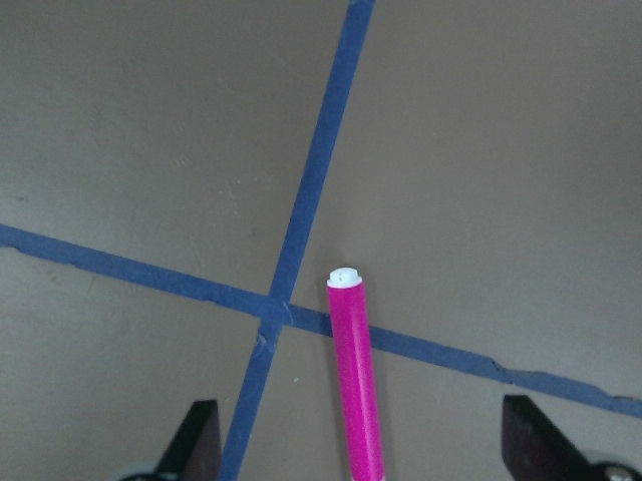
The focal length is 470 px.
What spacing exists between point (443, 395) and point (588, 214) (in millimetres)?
104

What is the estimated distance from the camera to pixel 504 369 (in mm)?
215

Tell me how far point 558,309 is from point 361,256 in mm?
94

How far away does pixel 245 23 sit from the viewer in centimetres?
19.2

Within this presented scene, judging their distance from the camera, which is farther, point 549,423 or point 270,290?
point 270,290

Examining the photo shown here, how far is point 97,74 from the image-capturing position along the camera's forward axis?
191 millimetres

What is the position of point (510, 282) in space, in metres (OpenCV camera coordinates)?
(0.084, 0.019, 0.210)

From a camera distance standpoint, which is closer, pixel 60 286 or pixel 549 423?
pixel 549 423

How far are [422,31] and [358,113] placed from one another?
0.141 ft

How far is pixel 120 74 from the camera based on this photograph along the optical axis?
0.192m

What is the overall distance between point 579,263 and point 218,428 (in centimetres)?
16.9

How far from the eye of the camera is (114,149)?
0.195 m

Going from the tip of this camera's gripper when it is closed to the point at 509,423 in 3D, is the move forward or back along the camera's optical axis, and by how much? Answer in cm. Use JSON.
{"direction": "back", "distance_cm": 2.0}

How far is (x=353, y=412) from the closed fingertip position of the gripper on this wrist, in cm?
4.7

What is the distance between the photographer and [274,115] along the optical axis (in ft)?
0.645

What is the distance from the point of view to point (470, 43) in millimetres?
196

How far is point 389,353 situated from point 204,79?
144mm

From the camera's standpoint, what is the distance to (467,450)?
8.64 inches

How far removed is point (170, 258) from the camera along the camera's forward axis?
0.202 metres

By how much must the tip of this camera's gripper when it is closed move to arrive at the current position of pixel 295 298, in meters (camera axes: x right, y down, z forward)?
(-0.024, -0.032, 0.047)

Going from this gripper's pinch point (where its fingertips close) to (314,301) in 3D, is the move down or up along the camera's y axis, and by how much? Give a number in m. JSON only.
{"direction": "up", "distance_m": 0.031}

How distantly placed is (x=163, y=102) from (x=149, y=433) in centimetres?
14.7

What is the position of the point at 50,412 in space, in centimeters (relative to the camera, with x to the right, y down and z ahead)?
(-12.2, 7.7, 20.8)

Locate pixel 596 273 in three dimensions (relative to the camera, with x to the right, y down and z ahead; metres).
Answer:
(0.124, 0.015, 0.211)
